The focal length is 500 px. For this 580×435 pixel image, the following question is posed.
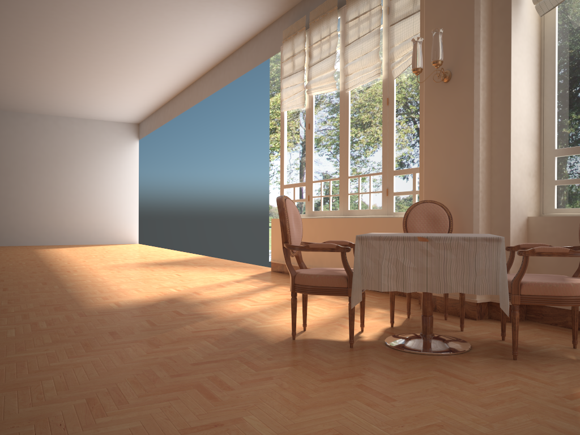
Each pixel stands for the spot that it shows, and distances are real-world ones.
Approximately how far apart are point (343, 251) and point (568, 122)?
212cm

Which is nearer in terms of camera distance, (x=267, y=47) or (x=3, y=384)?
(x=3, y=384)

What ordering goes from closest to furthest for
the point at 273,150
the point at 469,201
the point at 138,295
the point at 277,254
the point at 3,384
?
the point at 3,384
the point at 469,201
the point at 138,295
the point at 277,254
the point at 273,150

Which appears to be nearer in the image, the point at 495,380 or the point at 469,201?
the point at 495,380

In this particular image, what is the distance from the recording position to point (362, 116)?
19.5 ft

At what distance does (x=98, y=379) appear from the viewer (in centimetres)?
239

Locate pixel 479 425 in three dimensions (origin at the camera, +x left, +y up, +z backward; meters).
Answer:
(-0.70, -0.75, -1.86)

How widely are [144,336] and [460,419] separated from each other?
2.09 meters

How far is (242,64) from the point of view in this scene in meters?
9.27

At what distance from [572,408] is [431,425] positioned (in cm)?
65

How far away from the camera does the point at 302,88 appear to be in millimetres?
7049

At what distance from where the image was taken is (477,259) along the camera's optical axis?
8.69ft

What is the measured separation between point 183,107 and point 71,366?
10.6 meters

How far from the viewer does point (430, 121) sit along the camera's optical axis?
4.28 m

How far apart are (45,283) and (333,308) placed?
12.2ft

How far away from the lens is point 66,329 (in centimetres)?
347

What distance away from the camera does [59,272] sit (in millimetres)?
7304

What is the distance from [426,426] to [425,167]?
2.86m

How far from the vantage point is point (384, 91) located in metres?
5.59

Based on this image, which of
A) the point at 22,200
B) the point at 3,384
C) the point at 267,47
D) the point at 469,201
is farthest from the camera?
the point at 22,200

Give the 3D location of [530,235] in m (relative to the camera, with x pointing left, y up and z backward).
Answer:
(-1.84, -0.09, -3.85)

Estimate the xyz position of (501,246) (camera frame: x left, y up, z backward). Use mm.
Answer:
(-1104, -117, -2621)

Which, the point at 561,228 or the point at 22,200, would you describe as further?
the point at 22,200
